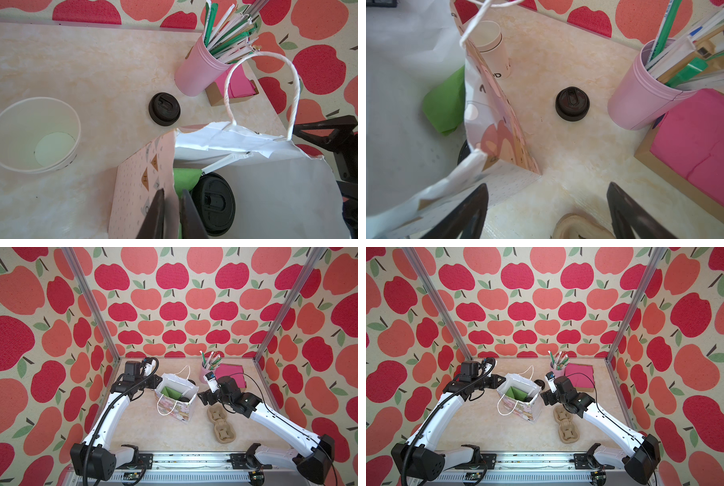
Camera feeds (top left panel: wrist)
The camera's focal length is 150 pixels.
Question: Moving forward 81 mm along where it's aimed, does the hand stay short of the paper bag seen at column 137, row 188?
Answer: no

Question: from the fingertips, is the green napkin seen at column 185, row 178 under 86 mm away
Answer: no

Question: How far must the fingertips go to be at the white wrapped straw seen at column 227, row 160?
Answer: 146 mm

